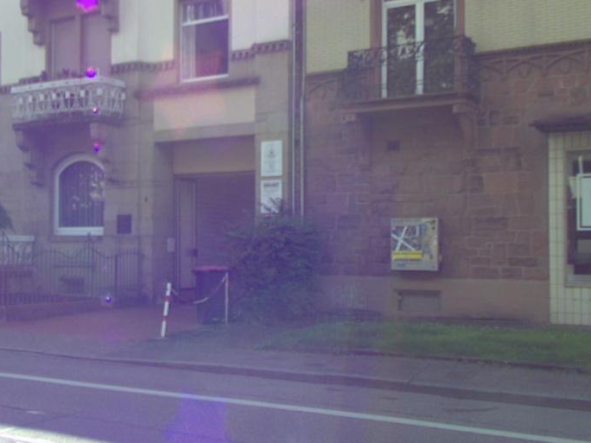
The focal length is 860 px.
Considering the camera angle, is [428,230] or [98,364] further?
[428,230]

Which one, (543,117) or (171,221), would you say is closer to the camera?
(543,117)

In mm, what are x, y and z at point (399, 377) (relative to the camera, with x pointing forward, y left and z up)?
(11061, -1193, -1843)

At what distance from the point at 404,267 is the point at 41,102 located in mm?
9401

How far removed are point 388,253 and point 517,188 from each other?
2.69 m

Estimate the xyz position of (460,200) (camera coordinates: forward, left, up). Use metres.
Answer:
(17.92, -3.06, 0.39)

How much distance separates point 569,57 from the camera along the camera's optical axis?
56.4ft

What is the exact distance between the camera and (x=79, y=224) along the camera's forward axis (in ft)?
72.8

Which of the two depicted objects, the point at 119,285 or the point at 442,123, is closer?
the point at 442,123

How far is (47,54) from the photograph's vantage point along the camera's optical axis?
72.2ft

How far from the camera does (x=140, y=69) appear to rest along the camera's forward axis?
68.1ft

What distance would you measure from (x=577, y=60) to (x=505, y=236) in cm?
333

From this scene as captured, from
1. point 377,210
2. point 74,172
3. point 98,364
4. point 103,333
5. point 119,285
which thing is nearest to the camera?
point 98,364

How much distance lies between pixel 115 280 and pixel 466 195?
8.28 metres

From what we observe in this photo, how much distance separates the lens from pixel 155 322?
54.7 ft

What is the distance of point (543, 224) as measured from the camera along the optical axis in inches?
681

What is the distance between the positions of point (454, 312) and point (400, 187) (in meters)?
2.61

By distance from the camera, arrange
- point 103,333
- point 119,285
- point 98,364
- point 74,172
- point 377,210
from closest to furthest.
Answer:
1. point 98,364
2. point 103,333
3. point 377,210
4. point 119,285
5. point 74,172

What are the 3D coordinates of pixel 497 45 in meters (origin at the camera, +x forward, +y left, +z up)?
(17.71, -3.68, 3.25)

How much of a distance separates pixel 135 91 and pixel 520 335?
1079 cm

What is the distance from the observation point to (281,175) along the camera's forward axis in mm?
19232

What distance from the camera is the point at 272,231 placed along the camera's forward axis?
17.4 metres

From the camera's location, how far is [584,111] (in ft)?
56.1
